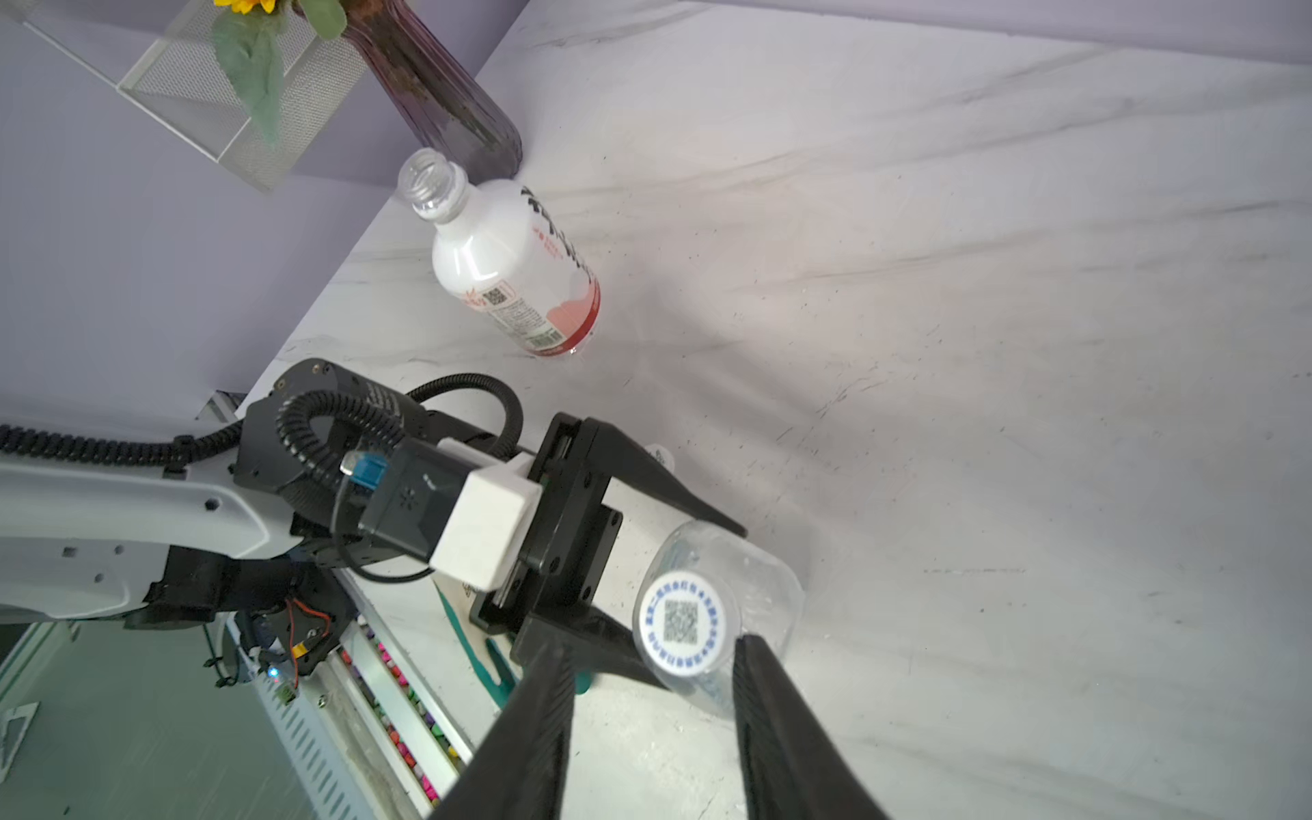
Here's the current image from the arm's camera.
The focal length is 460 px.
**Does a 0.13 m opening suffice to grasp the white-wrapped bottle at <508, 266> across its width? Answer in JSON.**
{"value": true}

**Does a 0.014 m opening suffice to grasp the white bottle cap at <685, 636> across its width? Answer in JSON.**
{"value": false}

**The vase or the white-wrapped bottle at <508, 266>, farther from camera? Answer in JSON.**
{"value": "vase"}

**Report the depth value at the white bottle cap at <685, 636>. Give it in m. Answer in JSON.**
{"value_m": 0.15}

